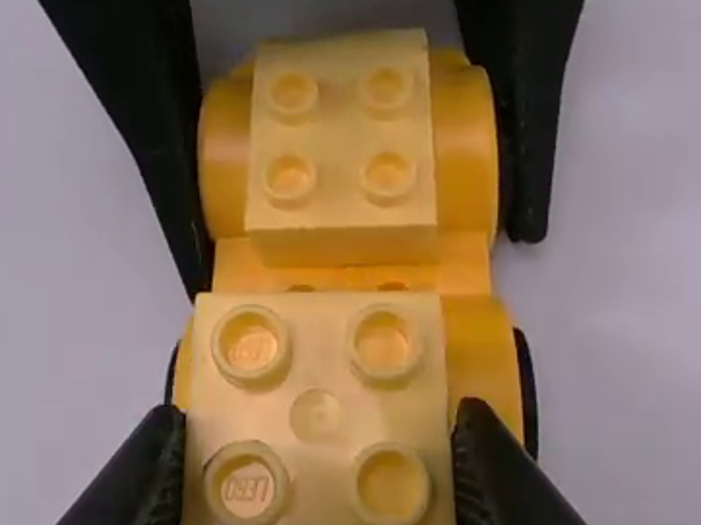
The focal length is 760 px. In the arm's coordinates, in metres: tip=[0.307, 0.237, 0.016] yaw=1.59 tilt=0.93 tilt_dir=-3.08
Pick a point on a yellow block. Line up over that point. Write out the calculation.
Yellow block: at (318, 500)
Going straight down, the gripper lands at: (323, 448)
Error right in the picture ≈ 0.001 m
Error up in the picture ≈ -0.007 m
Picture right, in the arm's axes = (cos(yaw), sin(yaw)) = (cos(1.59), sin(1.59)) = (-0.019, 1.000)
Picture up, in the arm's axes = (-sin(yaw), cos(yaw)) = (-1.000, -0.019)
Move = error right × picture right + error up × picture up = 0.001 × (-0.019, 1.000) + (-0.007) × (-1.000, -0.019) = (0.007, 0.001) m
Goal = tip + move = (0.307, 0.237) + (0.007, 0.001) = (0.314, 0.238) m
Length of the move = √(0.007² + 0.001²) = 0.007 m
Lined up before moving (within 0.02 m)? 0.007 < 0.02, so yes
